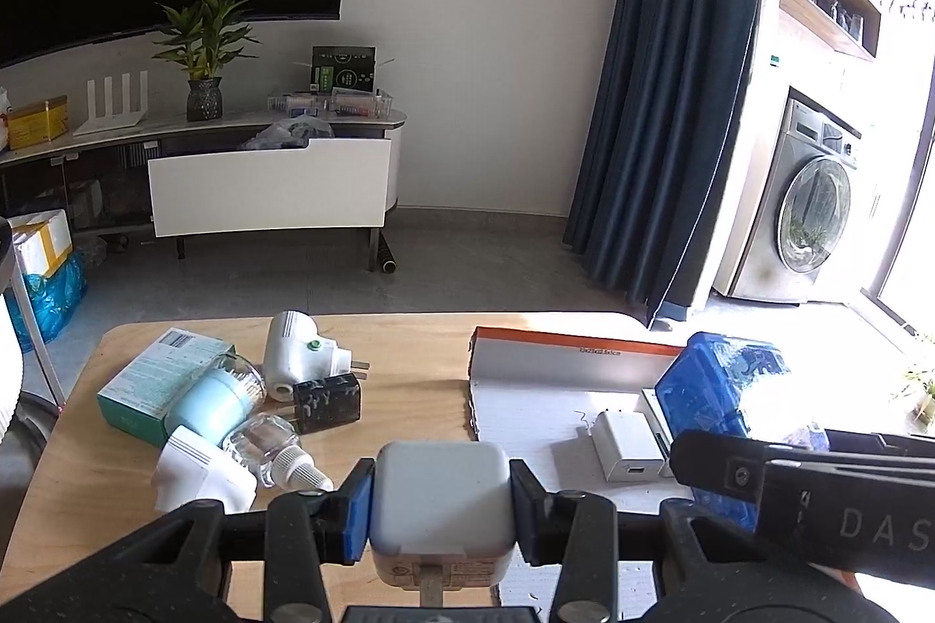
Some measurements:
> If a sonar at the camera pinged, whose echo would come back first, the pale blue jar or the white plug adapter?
The white plug adapter
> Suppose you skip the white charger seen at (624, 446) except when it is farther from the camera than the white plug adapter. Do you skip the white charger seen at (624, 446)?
No
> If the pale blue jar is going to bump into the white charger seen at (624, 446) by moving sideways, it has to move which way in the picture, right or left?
Right
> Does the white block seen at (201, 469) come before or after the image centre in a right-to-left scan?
After
